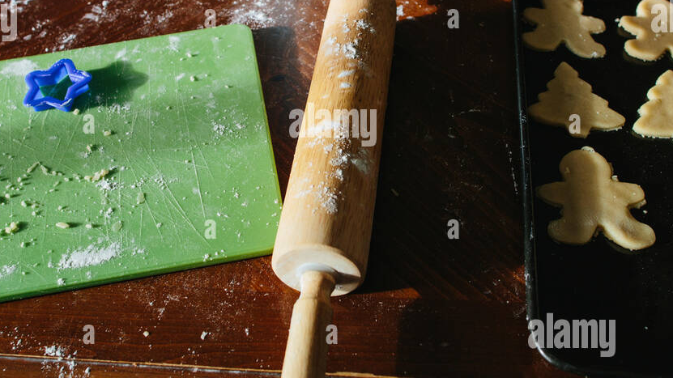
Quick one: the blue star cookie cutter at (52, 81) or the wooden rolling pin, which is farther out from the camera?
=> The blue star cookie cutter.
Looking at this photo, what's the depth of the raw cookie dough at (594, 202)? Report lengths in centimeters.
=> 55.6 cm.
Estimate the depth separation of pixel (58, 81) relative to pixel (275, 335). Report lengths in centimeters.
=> 13.7 cm.
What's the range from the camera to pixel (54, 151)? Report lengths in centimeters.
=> 59.6 cm.
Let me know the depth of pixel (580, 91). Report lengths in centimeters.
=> 62.3 cm.
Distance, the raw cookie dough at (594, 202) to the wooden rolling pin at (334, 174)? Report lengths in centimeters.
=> 19.5 cm.
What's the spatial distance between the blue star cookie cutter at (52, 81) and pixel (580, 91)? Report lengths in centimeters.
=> 43.7 cm.
